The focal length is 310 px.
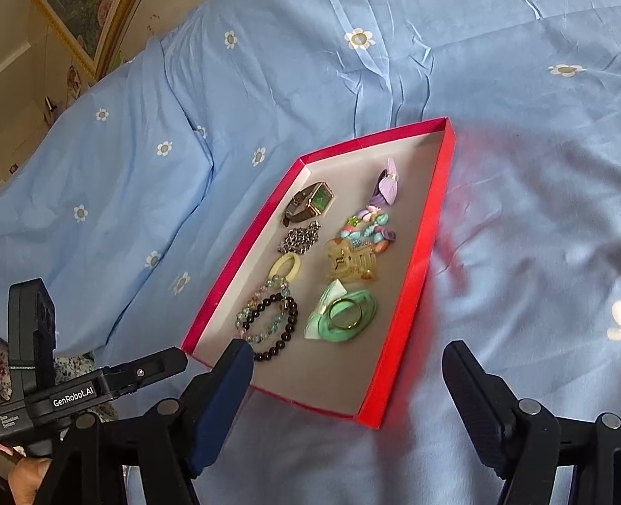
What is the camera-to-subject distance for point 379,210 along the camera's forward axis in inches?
11.02

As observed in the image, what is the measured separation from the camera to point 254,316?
28.5 centimetres

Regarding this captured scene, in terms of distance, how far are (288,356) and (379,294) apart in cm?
8.4

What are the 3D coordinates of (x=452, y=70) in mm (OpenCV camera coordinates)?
(196, -264, 361)

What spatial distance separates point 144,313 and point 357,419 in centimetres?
54.1

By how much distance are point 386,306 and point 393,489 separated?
120 mm

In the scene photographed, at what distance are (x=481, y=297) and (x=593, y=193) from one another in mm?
113

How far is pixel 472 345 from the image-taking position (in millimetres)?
144

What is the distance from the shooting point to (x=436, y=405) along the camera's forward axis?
13.2 cm

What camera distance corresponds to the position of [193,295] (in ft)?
1.475

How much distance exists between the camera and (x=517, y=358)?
0.123m

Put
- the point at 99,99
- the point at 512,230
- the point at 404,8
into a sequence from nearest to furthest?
the point at 512,230, the point at 404,8, the point at 99,99

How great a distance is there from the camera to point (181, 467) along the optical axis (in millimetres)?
55

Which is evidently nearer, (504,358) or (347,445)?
(504,358)

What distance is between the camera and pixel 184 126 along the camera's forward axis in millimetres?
798

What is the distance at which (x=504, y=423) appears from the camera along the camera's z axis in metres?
0.058

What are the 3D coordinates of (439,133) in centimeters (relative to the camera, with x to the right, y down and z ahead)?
(13.1, -12.5, 28.9)

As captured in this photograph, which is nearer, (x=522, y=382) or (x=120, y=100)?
(x=522, y=382)

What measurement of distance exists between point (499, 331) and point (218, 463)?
212 mm

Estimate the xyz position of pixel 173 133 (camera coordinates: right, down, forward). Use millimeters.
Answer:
(-400, -340, 794)

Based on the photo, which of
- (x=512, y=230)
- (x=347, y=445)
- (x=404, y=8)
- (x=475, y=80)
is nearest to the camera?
(x=347, y=445)

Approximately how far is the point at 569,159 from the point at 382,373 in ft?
0.682

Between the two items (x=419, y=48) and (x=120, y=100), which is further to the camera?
(x=120, y=100)
